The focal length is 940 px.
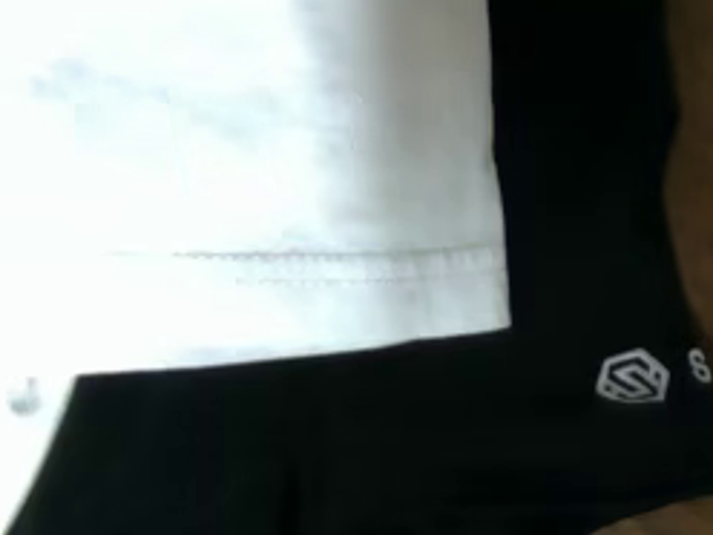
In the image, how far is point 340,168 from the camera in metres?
0.221

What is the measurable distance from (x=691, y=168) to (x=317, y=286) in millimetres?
104

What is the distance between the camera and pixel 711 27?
0.789 feet

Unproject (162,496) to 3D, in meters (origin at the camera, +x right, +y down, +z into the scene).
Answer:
(-0.044, 0.054, 0.229)

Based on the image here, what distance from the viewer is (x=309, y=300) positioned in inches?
8.75

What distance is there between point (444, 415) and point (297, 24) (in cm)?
9.5

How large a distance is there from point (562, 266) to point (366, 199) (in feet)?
0.170

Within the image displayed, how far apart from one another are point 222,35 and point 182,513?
110mm

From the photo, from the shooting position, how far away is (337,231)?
0.221 meters

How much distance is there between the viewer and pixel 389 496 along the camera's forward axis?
21.7 cm

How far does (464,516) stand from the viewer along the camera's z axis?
0.217 m

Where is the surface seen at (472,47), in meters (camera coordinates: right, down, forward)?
(0.028, -0.051, 0.219)

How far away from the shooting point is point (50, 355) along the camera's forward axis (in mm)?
230

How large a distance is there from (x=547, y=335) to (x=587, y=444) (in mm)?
29

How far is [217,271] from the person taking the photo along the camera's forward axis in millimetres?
223

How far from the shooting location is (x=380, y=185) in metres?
0.221

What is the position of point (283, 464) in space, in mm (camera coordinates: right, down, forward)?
(-17, 47, 229)

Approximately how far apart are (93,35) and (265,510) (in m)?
0.115
